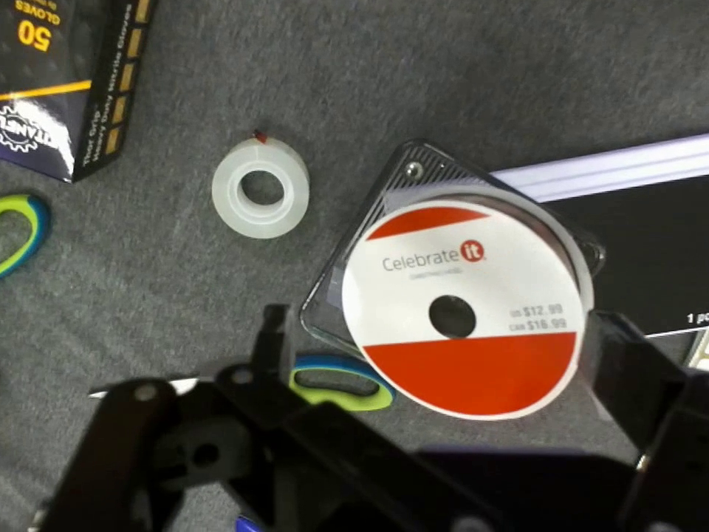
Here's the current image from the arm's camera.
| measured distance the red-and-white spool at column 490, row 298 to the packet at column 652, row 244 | 18.4 cm |
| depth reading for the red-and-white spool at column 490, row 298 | 21.8 cm |
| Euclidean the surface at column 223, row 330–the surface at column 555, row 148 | 24.0 cm |
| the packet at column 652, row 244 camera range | 34.4 cm |
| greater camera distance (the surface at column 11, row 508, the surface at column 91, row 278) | the surface at column 11, row 508 |
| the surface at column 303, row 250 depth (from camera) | 34.2 cm |
